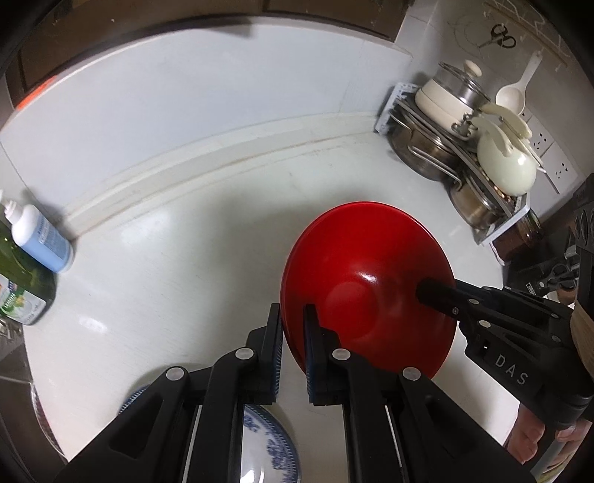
Prompt: Can you tell if the glossy red bowl located at (367, 282) is closer to the camera than the pots located at (430, 152)? True or false?
Response: True

Prompt: Please tell me whether the spot at (377, 183) or the spot at (265, 220) is farther from the camera.
Response: The spot at (377, 183)

Prompt: Which is closer: the spot at (159, 169), the spot at (445, 282)?
Response: The spot at (445, 282)

Prompt: Is the spot at (404, 73) more remote from the camera than the spot at (173, 74)? True or false?
Response: True

Prompt: Estimate how far from the lens the spot at (181, 276) is. Roughly is fine. Write numbers in words.
Response: Twenty-seven centimetres

Prompt: how far apart the pots located at (430, 152) and the glossy red bowl located at (367, 282)
Roughly is fine. Write numbers in words.
Response: Forty-two centimetres

Prompt: Tell me the distance between the spot at (404, 73) and the spot at (159, 169). Roughly is fine. Write numbers in words.
Response: Fifty-six centimetres

